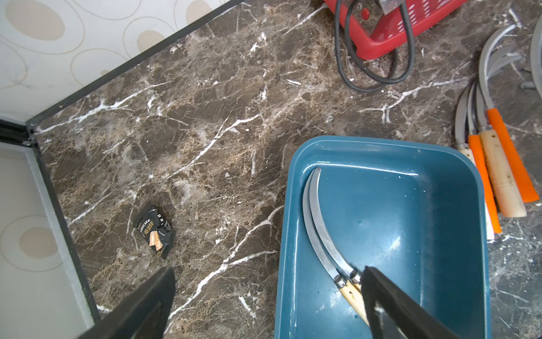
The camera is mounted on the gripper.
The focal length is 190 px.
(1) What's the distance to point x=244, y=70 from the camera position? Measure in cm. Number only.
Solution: 35.6
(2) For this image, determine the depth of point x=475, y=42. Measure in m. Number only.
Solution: 0.336
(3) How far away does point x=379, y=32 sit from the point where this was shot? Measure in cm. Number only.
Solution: 29.2
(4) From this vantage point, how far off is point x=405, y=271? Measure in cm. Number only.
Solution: 29.3
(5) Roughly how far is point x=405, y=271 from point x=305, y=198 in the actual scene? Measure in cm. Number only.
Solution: 18.5
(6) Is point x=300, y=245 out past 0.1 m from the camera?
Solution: Yes.
